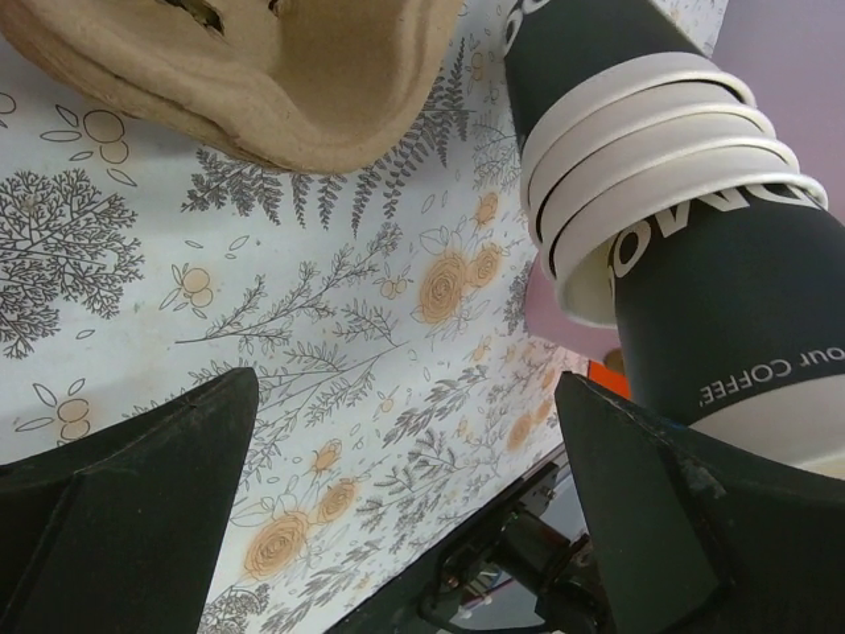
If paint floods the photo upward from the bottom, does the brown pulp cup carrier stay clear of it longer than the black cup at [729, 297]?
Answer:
Yes.
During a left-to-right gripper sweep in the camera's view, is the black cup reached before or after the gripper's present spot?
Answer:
After.
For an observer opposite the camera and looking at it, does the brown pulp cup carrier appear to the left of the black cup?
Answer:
No.
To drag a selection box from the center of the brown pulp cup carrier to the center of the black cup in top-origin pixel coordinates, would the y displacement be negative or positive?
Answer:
Positive.
